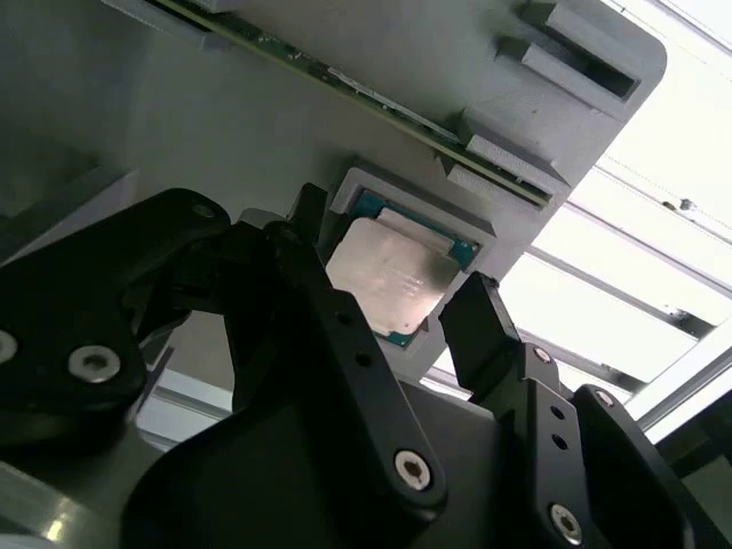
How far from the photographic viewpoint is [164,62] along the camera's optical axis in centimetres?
14.2

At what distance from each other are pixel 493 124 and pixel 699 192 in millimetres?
86

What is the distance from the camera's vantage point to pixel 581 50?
0.386 feet

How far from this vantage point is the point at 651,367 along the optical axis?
210mm

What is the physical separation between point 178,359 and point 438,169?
0.15 m

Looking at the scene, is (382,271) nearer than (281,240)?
No

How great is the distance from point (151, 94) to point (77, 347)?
4.53 inches

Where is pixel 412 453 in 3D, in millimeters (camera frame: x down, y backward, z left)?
(26, -64, -7)

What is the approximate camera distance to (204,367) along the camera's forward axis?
0.698ft

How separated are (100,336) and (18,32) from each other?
132 mm

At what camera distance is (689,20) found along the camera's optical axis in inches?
5.34

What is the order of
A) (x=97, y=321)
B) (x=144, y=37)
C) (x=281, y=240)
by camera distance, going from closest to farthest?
1. (x=97, y=321)
2. (x=281, y=240)
3. (x=144, y=37)

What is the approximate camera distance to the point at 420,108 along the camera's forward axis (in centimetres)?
14.6

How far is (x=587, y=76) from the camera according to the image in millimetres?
125

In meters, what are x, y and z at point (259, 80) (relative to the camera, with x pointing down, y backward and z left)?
(-0.061, -0.144, 0.034)

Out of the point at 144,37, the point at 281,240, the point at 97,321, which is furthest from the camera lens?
the point at 144,37

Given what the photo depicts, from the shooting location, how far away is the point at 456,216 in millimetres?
155

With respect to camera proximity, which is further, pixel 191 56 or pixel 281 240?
pixel 191 56

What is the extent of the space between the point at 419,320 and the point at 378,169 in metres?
0.06

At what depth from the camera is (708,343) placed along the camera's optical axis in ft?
0.66

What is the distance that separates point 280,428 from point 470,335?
7.9 centimetres

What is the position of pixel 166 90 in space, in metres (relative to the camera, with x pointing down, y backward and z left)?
(-0.059, -0.147, 0.065)
